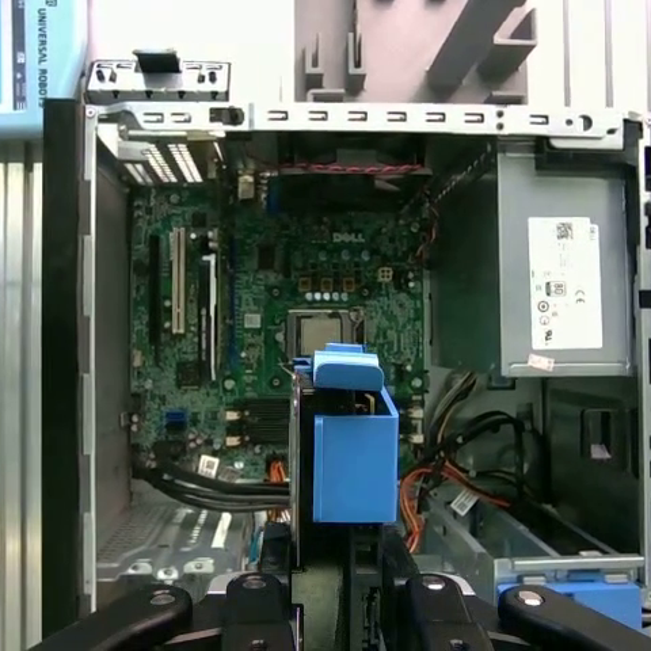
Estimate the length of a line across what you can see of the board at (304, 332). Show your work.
Physical size ≈ 24.4 cm
Edges: (132, 331), (424, 333)
Size in the image = √((424 − 132)² + (333 − 331)²) = 292 px
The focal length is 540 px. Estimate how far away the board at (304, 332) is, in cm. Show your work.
Distance = focal length × physical size / size in the image = 540 × 24.4 / 292 = 45.1 cm
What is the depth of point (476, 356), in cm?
35.4
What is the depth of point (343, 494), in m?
0.120
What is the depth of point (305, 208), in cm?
39.7
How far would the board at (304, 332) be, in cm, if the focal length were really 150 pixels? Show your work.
Distance = focal length × physical size / size in the image = 150 × 24.4 / 292 = 12.5 cm
